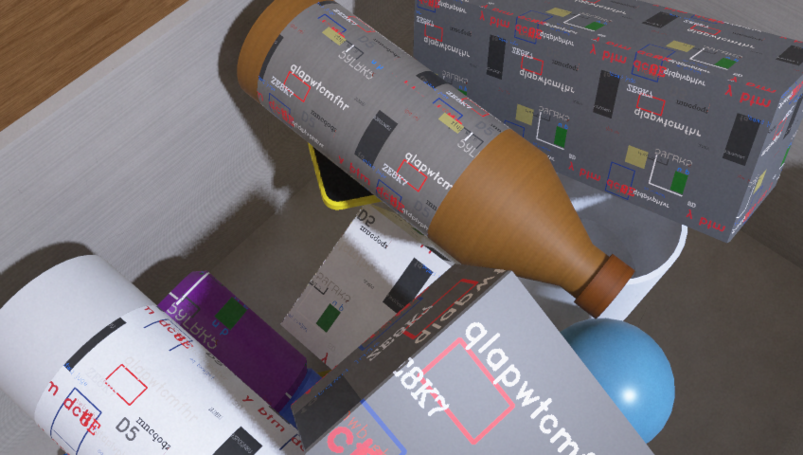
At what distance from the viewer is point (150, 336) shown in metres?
0.325

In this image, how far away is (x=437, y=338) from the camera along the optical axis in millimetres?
249

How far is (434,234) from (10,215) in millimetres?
205

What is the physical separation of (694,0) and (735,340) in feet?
0.784

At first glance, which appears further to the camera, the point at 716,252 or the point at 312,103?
the point at 716,252

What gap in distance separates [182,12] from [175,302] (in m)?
0.156

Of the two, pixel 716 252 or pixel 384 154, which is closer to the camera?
pixel 384 154

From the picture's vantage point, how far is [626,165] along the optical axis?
1.139 ft

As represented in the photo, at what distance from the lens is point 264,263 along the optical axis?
52.9 cm

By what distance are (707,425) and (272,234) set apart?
0.338 metres

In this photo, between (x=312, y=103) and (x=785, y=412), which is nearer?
(x=312, y=103)

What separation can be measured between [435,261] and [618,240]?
12.9 cm

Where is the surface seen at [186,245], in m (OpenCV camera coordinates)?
(-0.146, 0.012, 0.478)

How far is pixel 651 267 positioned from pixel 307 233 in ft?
0.834

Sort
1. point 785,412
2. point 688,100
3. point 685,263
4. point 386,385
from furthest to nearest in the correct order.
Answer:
point 685,263 > point 785,412 > point 688,100 > point 386,385

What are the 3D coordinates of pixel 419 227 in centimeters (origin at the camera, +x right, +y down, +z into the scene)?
(0.9, 0.0, 35.0)

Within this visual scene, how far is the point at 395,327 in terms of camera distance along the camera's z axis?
29.5 cm

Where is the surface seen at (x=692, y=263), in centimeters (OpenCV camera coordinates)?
(22.1, 2.8, 53.4)

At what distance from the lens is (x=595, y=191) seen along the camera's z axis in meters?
0.438

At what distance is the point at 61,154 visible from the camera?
0.342 m

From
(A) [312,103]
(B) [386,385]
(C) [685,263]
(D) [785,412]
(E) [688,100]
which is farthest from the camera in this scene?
(C) [685,263]

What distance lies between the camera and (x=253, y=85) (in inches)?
14.45

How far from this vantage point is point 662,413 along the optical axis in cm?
33.3
